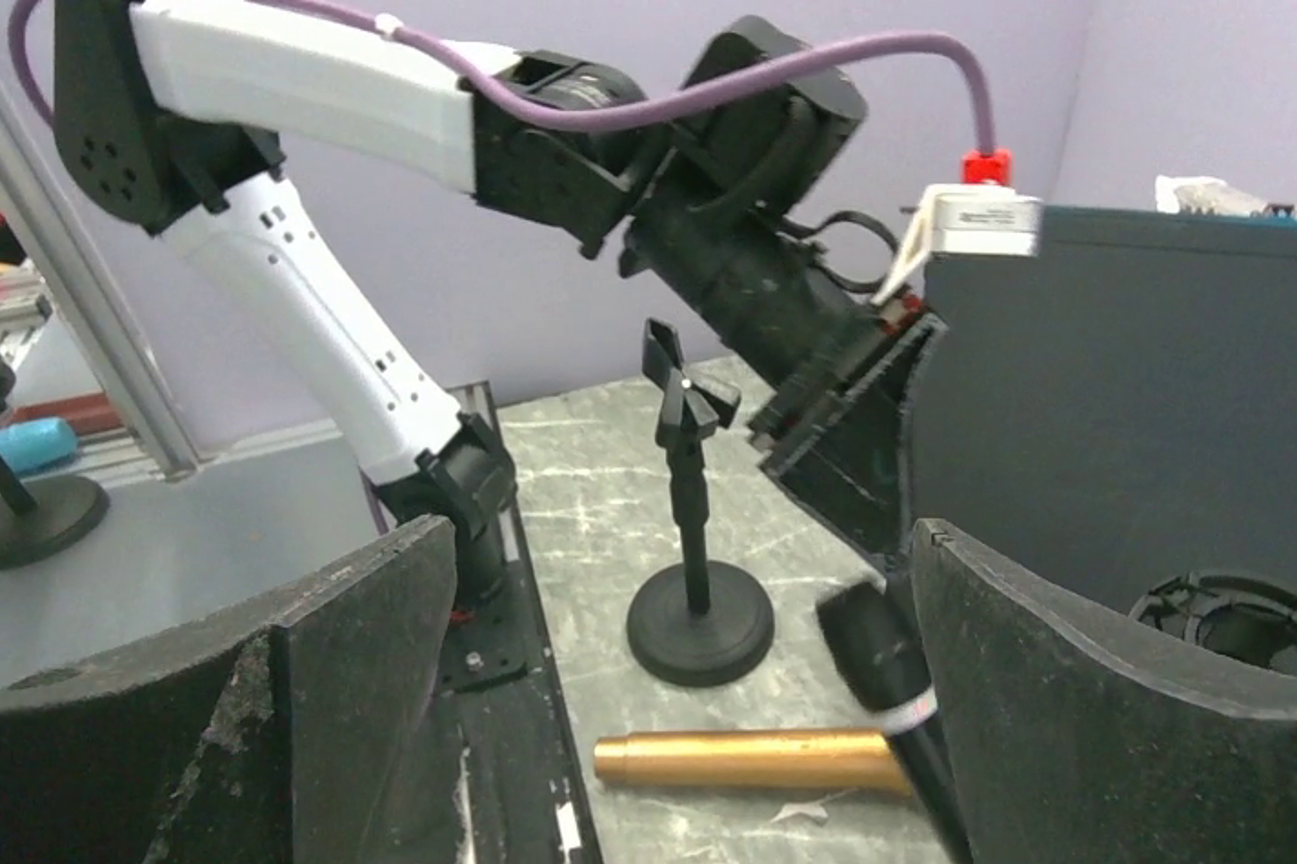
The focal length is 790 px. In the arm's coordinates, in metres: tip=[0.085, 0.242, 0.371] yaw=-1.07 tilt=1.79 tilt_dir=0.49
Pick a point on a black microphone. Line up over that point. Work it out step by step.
Black microphone: pixel (874, 644)
Spot straight below the gripper: below the picture
Offset right in the picture ≈ 0.075 m
Offset up in the picture ≈ 0.139 m
Picture right, in the arm's axes = (cos(yaw), sin(yaw)) = (cos(-1.07), sin(-1.07)) = (0.480, -0.877)
Picture up, in the arm's axes = (-sin(yaw), cos(yaw)) = (0.877, 0.480)
Move = offset right × picture right + offset up × picture up = 0.075 × (0.480, -0.877) + 0.139 × (0.877, 0.480) = (0.158, 0.001) m
Goal = tip + move = (0.085, 0.242) + (0.158, 0.001) = (0.243, 0.243) m
Distance to move = √(0.158² + 0.001²) = 0.158 m
Lined up to begin with (within 0.02 m)? 0.158 ≥ 0.02, so no
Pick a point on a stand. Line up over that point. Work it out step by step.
Stand: pixel (703, 613)
Spot straight below the gripper: below the picture
Offset right in the picture ≈ -0.018 m
Offset up in the picture ≈ 0.273 m
Picture right, in the arm's axes = (cos(yaw), sin(yaw)) = (cos(-1.07), sin(-1.07)) = (0.480, -0.877)
Picture up, in the arm's axes = (-sin(yaw), cos(yaw)) = (0.877, 0.480)
Move = offset right × picture right + offset up × picture up = -0.018 × (0.480, -0.877) + 0.273 × (0.877, 0.480) = (0.231, 0.147) m
Goal = tip + move = (0.085, 0.242) + (0.231, 0.147) = (0.316, 0.389) m
Distance to move = √(0.231² + 0.147²) = 0.274 m
Lined up to begin with (within 0.02 m)? 0.274 ≥ 0.02, so no
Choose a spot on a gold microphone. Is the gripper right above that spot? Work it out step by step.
Gold microphone: pixel (692, 759)
Spot straight below the gripper: below the picture
Offset right in the picture ≈ -0.023 m
Offset up in the picture ≈ 0.154 m
Picture right, in the arm's axes = (cos(yaw), sin(yaw)) = (cos(-1.07), sin(-1.07)) = (0.480, -0.877)
Picture up, in the arm's axes = (-sin(yaw), cos(yaw)) = (0.877, 0.480)
Move = offset right × picture right + offset up × picture up = -0.023 × (0.480, -0.877) + 0.154 × (0.877, 0.480) = (0.124, 0.094) m
Goal = tip + move = (0.085, 0.242) + (0.124, 0.094) = (0.209, 0.336) m
Distance to move = √(0.124² + 0.094²) = 0.156 m
Lined up (within 0.02 m)? 0.156 ≥ 0.02, so no
